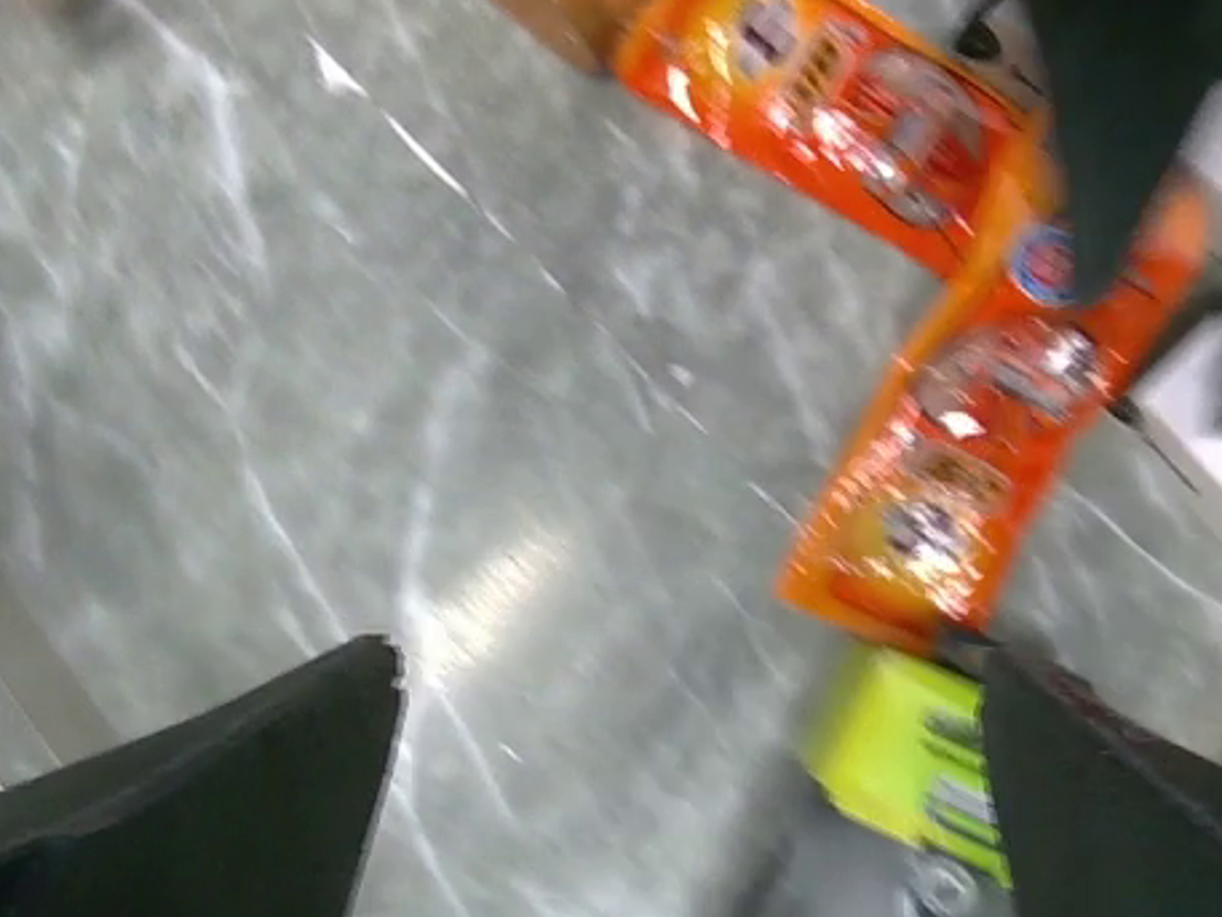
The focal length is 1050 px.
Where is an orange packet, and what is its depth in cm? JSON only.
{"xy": [752, 46], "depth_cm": 34.7}
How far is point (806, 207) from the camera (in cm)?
36.9
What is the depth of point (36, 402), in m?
0.356
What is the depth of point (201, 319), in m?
0.359
